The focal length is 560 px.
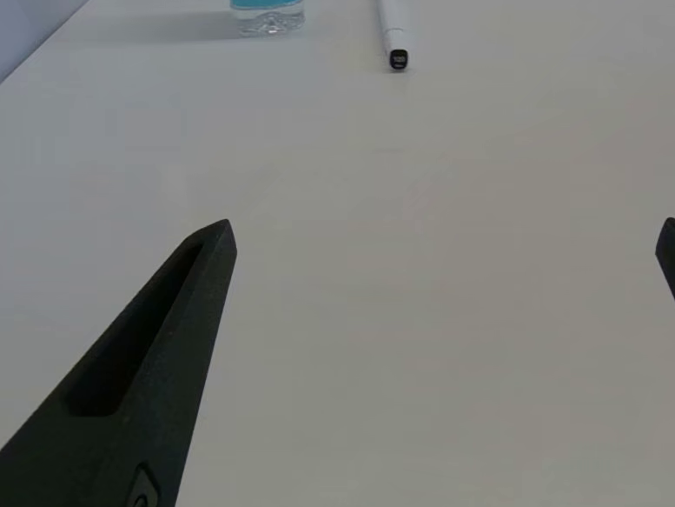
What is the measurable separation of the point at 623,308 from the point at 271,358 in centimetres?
14.3

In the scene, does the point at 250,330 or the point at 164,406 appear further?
the point at 250,330

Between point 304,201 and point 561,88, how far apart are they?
193 mm

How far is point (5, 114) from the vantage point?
0.400m

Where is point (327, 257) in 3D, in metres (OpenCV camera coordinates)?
(-0.004, 0.002, 0.260)

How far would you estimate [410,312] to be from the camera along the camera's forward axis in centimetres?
22.9

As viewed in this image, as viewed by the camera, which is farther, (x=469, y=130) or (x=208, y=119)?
(x=208, y=119)

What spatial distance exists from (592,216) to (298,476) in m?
0.179

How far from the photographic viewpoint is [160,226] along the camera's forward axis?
29.1 centimetres

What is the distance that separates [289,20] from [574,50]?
222mm

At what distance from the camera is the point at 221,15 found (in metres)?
0.504

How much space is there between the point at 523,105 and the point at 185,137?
209 mm

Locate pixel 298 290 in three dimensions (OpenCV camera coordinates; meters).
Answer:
(-0.016, 0.016, 0.247)

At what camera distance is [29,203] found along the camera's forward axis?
0.319 metres

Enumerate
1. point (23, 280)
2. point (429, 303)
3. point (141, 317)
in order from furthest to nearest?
point (23, 280)
point (429, 303)
point (141, 317)

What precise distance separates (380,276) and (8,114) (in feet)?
0.976

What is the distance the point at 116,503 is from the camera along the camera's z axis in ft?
0.227

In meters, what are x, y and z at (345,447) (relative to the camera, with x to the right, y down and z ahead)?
(0.003, 0.065, 0.188)

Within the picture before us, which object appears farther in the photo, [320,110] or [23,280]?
[320,110]

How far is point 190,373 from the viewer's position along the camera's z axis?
0.096 metres

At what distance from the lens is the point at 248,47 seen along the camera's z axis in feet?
1.468

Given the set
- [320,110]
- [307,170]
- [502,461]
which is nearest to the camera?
[502,461]

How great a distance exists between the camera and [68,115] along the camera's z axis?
39.2 centimetres
